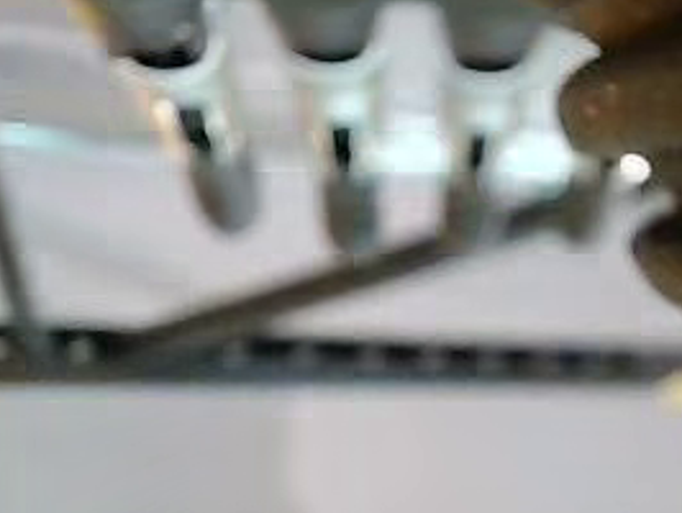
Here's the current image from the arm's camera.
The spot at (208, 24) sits 11.4 cm from the camera.
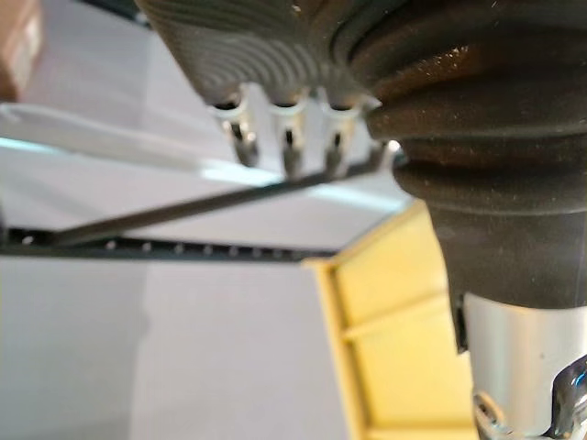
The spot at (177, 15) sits 7.0 cm from the camera.
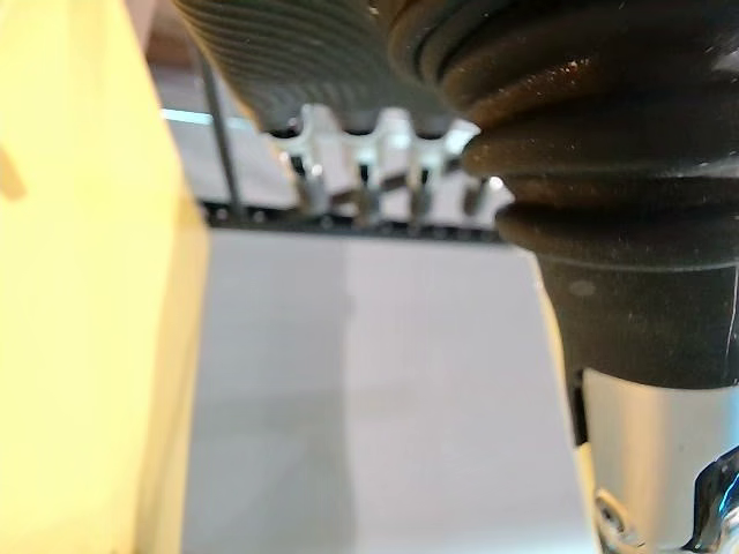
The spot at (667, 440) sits 6.5 cm from the camera.
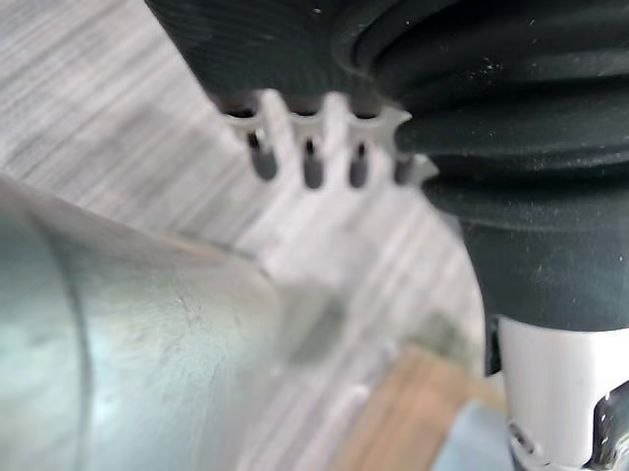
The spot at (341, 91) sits 9.7 cm from the camera.
